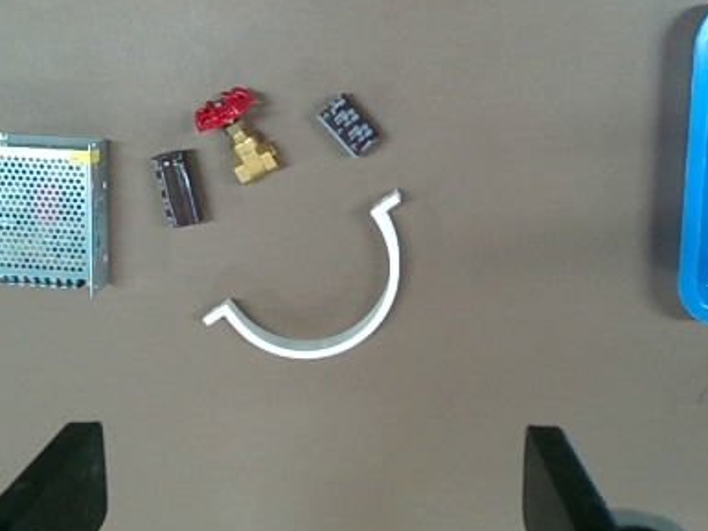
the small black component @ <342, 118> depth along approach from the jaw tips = 42.3 cm
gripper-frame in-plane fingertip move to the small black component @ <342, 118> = left by 0.3 cm, up by 8.8 cm
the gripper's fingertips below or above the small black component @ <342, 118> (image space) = below
